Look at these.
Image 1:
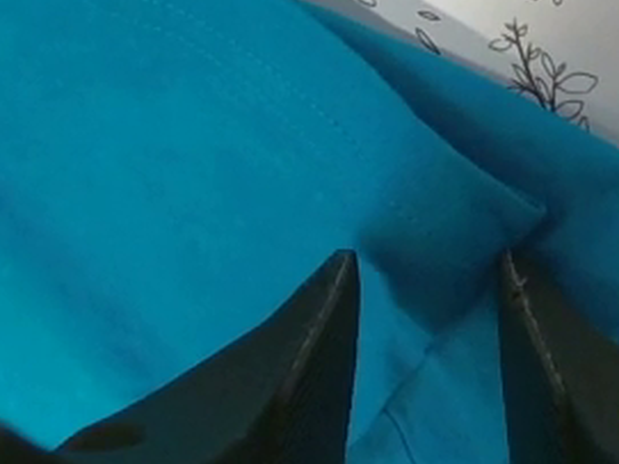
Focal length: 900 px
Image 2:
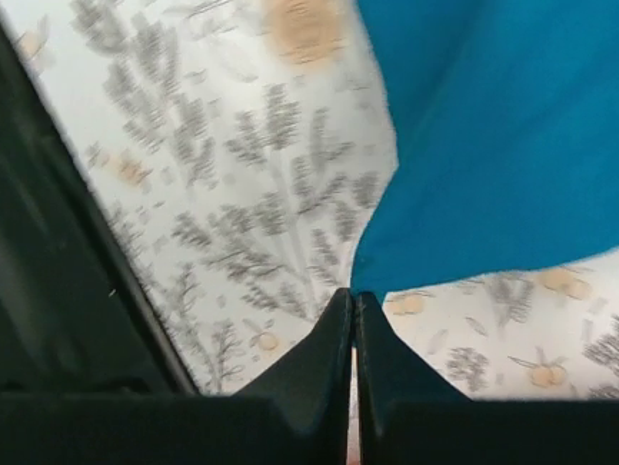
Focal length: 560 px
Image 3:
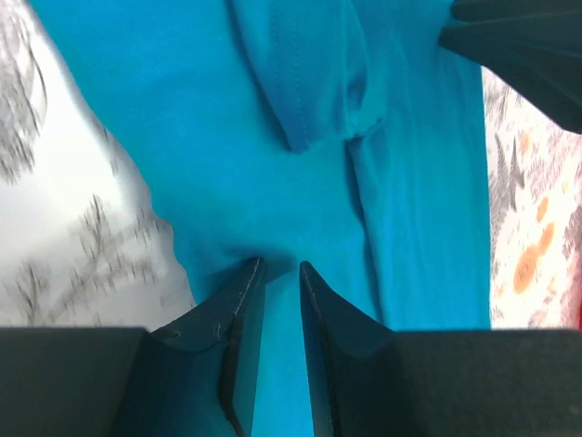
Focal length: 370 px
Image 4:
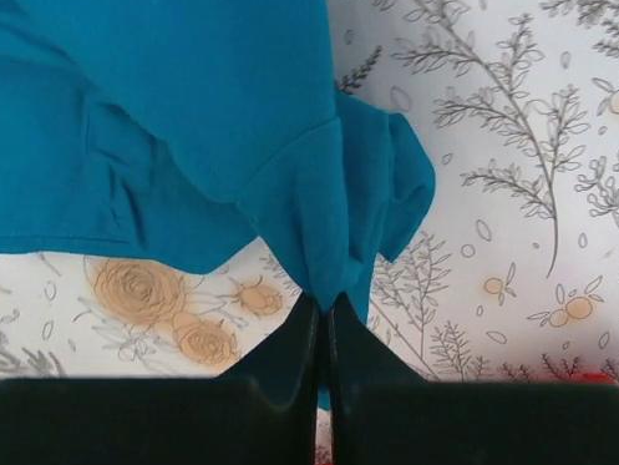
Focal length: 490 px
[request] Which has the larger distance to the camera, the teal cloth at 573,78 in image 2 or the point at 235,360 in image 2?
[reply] the point at 235,360 in image 2
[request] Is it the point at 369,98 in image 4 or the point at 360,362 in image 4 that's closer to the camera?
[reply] the point at 360,362 in image 4
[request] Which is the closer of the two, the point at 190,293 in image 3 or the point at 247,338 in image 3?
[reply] the point at 247,338 in image 3
